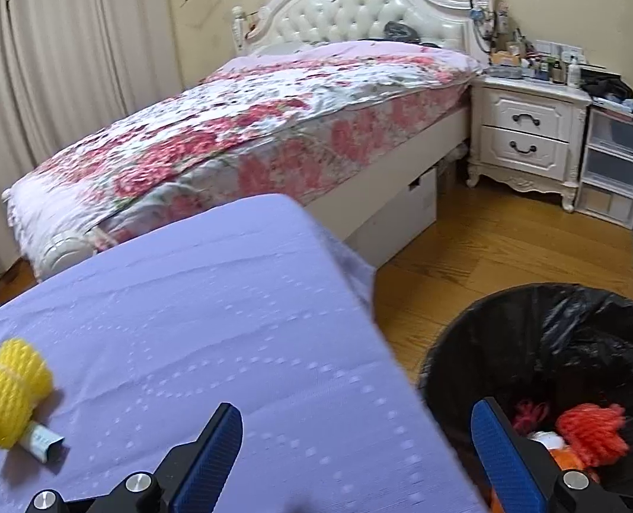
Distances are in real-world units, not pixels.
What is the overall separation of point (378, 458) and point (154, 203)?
1.722ft

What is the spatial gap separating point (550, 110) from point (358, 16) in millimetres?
1249

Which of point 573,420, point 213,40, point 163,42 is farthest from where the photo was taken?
point 213,40

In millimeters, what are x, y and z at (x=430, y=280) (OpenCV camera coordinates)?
(372, 73, 1155)

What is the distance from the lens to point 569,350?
257mm

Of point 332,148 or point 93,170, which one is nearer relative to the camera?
point 93,170

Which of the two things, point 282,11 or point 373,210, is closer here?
point 373,210

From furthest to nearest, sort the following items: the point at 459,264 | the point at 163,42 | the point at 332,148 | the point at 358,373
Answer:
the point at 163,42 → the point at 459,264 → the point at 332,148 → the point at 358,373

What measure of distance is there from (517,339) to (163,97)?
318.6 cm

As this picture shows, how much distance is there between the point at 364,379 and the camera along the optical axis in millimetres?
160

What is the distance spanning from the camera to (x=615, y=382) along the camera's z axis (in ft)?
0.765

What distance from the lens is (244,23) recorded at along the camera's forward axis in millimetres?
2388

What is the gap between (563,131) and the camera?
3.991 feet

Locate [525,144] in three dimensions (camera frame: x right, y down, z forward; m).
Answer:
(0.888, -0.532, 1.358)

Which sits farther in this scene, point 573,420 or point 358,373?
point 573,420

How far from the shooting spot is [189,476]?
0.073 meters

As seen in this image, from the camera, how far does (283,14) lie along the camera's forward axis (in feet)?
6.949

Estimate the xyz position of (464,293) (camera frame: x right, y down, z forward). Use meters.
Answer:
(0.465, 0.109, 1.073)

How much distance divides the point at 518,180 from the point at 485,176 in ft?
0.672

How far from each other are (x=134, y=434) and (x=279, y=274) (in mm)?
135

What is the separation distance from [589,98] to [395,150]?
0.931 metres

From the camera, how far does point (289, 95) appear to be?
0.857 metres

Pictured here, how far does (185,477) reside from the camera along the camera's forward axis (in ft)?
0.239
